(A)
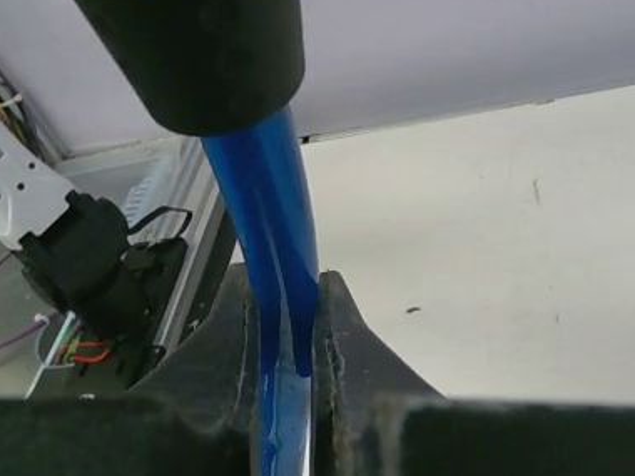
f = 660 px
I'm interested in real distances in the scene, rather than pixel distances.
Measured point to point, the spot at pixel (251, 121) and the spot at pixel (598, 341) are 16.8 inches apart.
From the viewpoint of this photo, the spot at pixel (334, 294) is 4.8 inches away.
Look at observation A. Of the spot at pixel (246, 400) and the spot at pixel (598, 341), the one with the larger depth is the spot at pixel (598, 341).
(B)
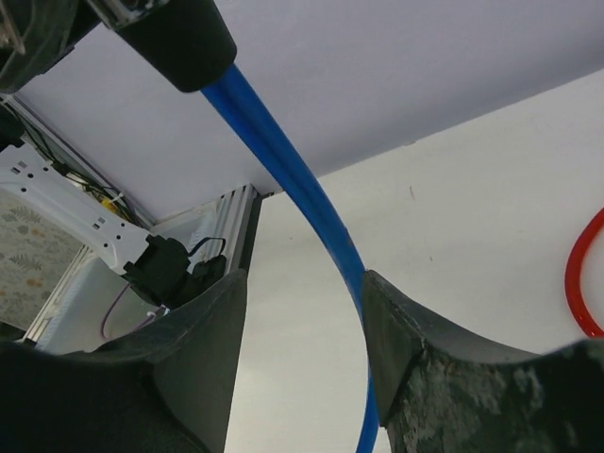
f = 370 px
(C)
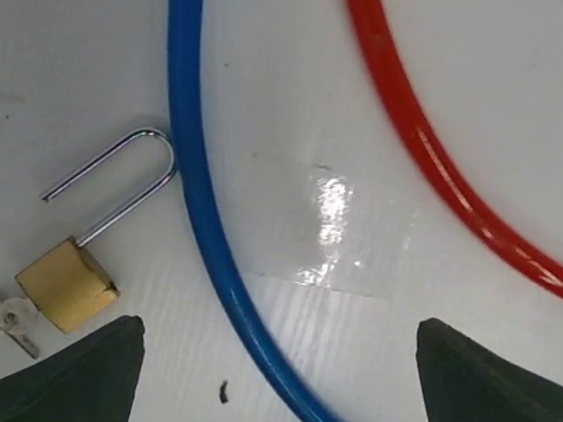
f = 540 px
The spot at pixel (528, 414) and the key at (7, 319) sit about 8.0 inches from each other.
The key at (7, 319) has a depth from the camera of 8.6 inches.
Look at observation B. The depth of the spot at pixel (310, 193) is 4.7 inches.
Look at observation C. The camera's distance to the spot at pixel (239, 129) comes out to 8.4 inches.
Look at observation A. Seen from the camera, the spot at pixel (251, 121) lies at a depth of 3.2 inches.
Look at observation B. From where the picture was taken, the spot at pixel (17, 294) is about 73.7 inches away.
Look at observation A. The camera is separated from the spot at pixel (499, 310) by 19.4 inches.
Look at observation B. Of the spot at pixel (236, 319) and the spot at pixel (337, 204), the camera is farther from the spot at pixel (337, 204).
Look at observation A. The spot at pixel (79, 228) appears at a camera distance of 20.2 inches.
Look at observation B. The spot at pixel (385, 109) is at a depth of 26.5 inches.
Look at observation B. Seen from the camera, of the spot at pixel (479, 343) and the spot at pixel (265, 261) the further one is the spot at pixel (265, 261).
